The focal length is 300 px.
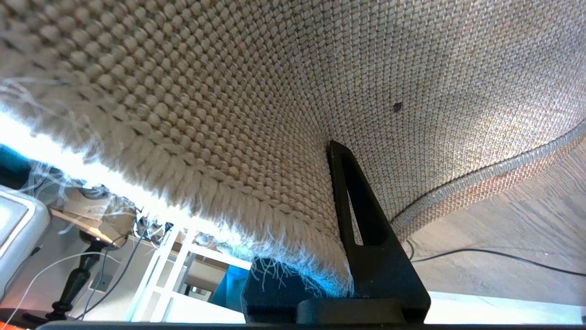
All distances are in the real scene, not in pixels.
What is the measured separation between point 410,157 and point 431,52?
0.163 ft

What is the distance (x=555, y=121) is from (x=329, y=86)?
0.119 metres

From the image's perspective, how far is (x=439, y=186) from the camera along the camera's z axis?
0.156m

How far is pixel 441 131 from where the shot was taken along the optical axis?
137 mm

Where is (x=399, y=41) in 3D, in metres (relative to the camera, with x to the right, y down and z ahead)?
(0.038, -0.045, 0.105)

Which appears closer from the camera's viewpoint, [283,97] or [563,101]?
[283,97]

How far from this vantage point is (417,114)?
128 millimetres

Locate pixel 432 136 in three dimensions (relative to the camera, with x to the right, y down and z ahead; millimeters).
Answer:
(65, -15, 138)

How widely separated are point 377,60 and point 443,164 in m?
0.071

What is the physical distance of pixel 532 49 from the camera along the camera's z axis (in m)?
0.117

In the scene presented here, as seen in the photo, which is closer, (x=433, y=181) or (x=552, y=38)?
(x=552, y=38)

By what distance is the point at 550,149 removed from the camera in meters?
0.152

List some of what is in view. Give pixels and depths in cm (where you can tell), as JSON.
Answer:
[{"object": "thin black cable", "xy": [503, 255]}, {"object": "tan woven backing", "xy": [411, 68], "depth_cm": 11.3}]

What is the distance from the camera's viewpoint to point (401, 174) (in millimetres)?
145

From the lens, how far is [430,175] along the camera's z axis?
15.1 centimetres

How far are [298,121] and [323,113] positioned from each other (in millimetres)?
15

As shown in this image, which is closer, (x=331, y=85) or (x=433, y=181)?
(x=331, y=85)

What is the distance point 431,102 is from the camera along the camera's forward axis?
12.5 cm
